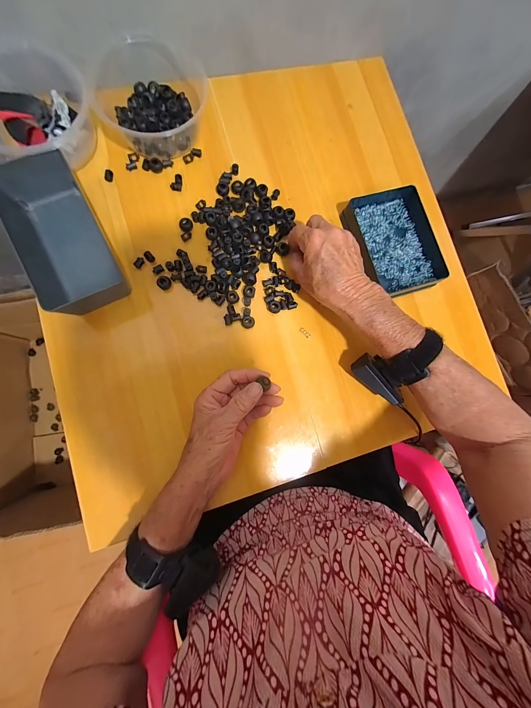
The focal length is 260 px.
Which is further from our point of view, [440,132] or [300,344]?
[440,132]

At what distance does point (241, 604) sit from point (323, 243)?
0.367 metres

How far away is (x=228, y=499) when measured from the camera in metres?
0.315

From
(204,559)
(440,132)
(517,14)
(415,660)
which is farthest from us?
(440,132)

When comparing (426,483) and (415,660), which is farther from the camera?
(426,483)

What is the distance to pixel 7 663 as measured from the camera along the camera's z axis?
0.662m

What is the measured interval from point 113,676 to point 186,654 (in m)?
0.077

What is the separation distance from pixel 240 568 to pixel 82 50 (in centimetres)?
64.5

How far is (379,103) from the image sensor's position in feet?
1.369

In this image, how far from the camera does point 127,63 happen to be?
0.347 m

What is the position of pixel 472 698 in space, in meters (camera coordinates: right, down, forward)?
(0.123, 0.205, 0.152)

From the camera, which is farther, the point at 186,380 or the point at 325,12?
the point at 325,12

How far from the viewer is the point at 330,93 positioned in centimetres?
41.3

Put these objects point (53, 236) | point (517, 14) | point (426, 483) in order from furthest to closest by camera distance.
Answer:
point (517, 14) > point (426, 483) > point (53, 236)

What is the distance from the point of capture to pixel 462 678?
16.1 centimetres

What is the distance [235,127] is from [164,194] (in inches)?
6.08

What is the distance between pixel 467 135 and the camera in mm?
680

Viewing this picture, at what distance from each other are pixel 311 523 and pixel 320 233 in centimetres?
34.0

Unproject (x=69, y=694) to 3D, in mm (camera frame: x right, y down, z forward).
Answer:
(-171, 297, 223)

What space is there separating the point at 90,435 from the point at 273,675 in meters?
0.283

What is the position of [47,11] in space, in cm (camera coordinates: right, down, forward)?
(-24.8, -38.9, 29.0)

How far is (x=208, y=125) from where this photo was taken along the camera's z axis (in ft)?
1.251

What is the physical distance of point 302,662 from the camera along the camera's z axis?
19.2cm
